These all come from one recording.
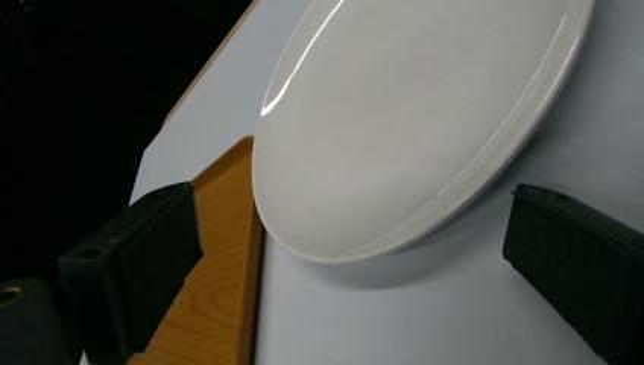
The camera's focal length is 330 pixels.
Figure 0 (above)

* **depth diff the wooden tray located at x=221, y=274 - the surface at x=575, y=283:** 188 mm
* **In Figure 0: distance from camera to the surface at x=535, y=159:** 113 mm
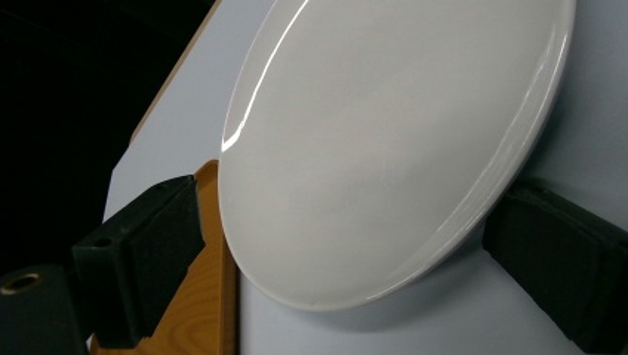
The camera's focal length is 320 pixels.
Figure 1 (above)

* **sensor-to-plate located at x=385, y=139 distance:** 132 mm
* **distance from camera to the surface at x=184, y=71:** 444 mm
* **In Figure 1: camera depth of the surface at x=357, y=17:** 166 mm
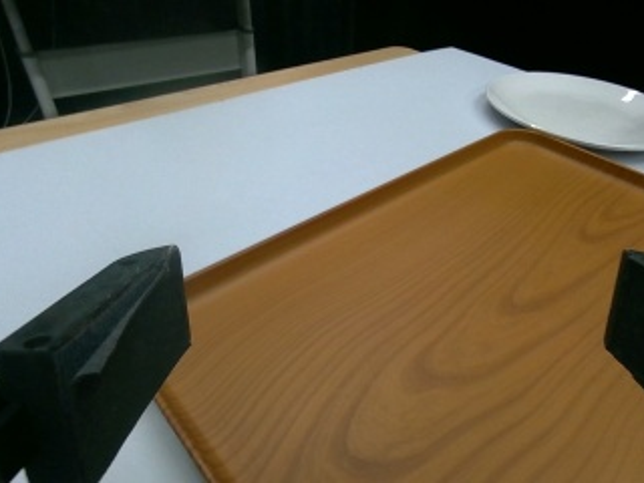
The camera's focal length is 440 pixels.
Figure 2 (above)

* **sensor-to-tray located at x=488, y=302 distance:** 241 mm
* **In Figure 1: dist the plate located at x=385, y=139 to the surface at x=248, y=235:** 95 mm
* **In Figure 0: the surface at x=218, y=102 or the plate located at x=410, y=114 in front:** the plate located at x=410, y=114
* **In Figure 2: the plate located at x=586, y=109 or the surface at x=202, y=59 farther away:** the surface at x=202, y=59
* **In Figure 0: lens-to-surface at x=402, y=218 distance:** 127 mm
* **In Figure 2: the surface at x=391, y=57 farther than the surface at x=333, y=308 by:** 407 mm
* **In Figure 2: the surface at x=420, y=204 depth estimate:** 316 mm
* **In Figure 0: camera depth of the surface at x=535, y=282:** 80 mm
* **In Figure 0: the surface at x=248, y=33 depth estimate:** 410 mm
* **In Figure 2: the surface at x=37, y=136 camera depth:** 429 mm
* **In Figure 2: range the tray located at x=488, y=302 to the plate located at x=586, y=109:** 346 mm
